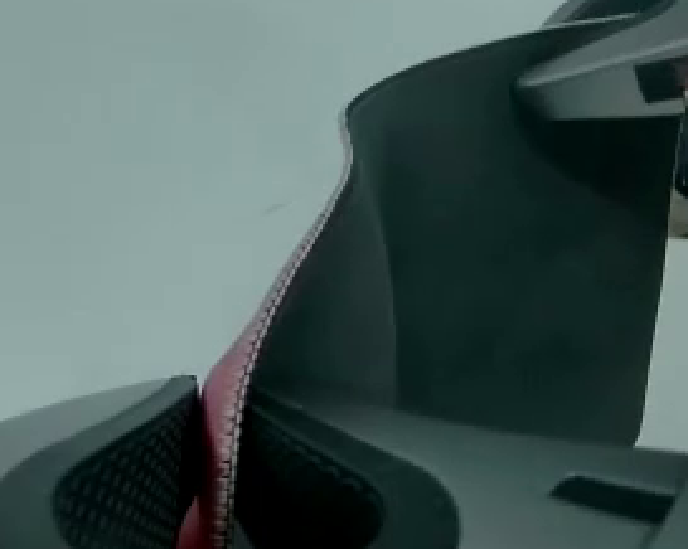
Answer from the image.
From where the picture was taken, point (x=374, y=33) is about 31.3 inches away.
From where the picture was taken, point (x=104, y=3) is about 15.3 inches away.
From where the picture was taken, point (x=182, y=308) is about 21.7 inches away.
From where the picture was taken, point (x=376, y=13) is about 31.4 inches away.
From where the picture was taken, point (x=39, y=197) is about 14.9 inches away.
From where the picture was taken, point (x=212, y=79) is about 21.0 inches away.
